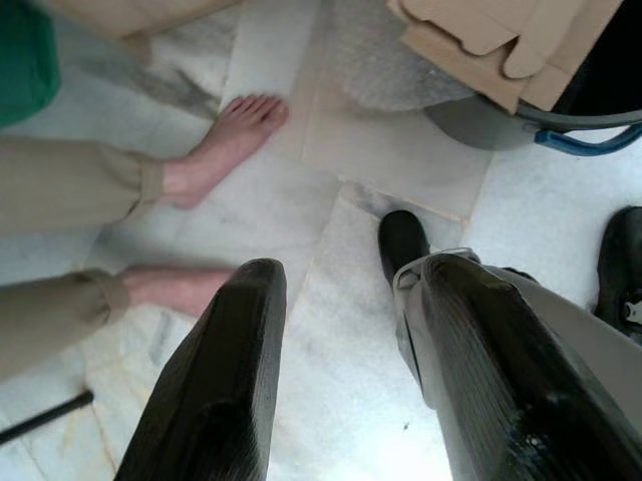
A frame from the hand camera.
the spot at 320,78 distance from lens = 62.0 cm
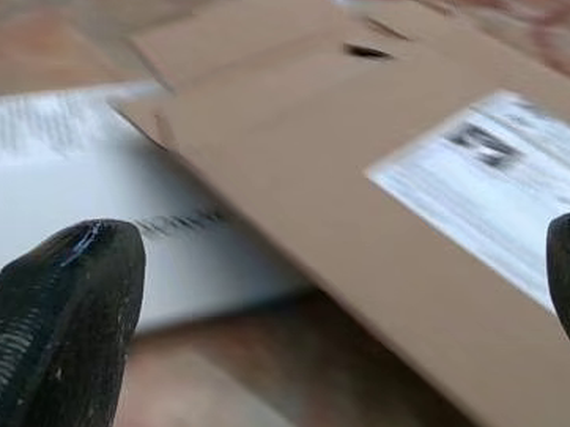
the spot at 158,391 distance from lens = 16.6 cm
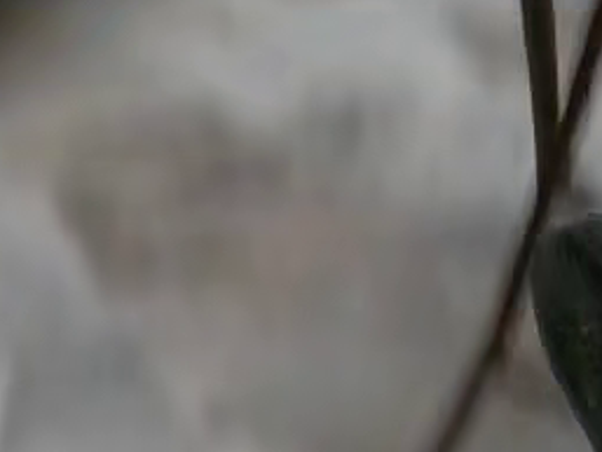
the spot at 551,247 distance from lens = 10.5 cm
